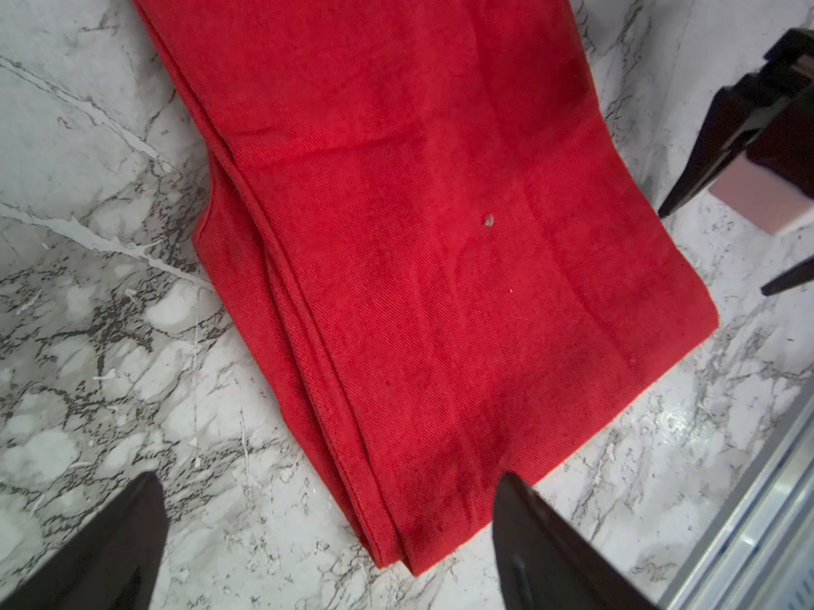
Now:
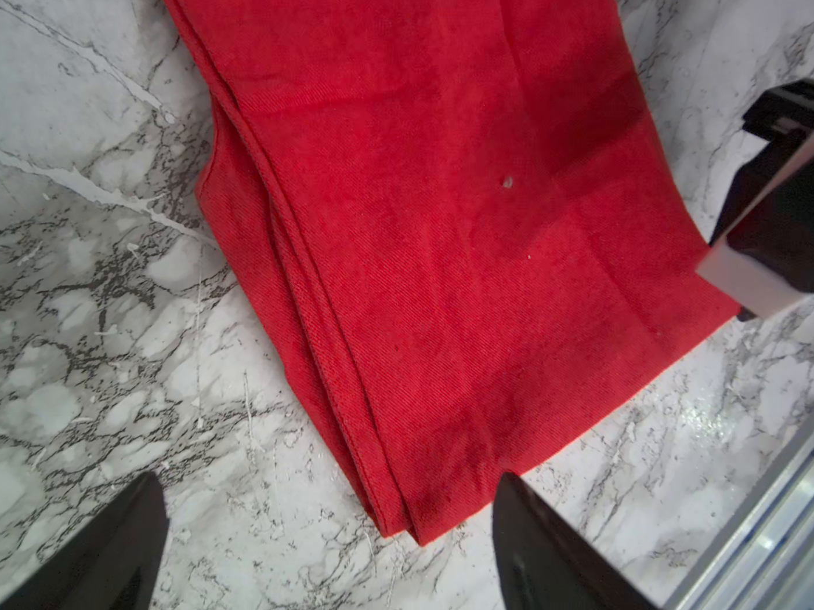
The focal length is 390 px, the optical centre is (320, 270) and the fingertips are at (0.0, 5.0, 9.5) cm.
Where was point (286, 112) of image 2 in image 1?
[280, 163]
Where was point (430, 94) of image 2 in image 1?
[416, 142]
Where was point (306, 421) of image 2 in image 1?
[301, 456]
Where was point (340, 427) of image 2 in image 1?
[335, 462]
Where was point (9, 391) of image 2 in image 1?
[7, 438]
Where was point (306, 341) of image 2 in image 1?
[301, 380]
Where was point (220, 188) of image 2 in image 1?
[216, 236]
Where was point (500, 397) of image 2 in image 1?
[487, 427]
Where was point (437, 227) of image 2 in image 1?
[423, 266]
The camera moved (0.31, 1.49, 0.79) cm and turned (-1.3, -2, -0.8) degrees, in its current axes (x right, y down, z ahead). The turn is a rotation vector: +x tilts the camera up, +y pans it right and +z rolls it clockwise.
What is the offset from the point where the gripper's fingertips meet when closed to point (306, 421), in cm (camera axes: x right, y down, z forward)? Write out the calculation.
Match in image 1: (301, 456)
Lens distortion: small, but non-square pixels can throw off triangulation
Depth by eye ≈ 20.7 cm
Right of the camera ≈ -0.8 cm
Down from the camera ≈ 7.5 cm
From the fingertips = (right, down, depth) − fingertips = (-0.8, 7.5, 20.7) − (0.0, 5.0, 9.5) = (-0.8, 2.5, 11.2) cm
Is that point where the fingertips would close? no
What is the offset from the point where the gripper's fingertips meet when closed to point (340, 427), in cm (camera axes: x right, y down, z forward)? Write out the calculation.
Match in image 1: (335, 462)
Lens distortion: small, but non-square pixels can throw off triangulation
Depth by eye ≈ 19.0 cm
Right of the camera ≈ 1.0 cm
Down from the camera ≈ 7.2 cm
From the fingertips = (right, down, depth) − fingertips = (1.0, 7.2, 19.0) − (0.0, 5.0, 9.5) = (1.0, 2.2, 9.5) cm
Is that point where the fingertips would close? no
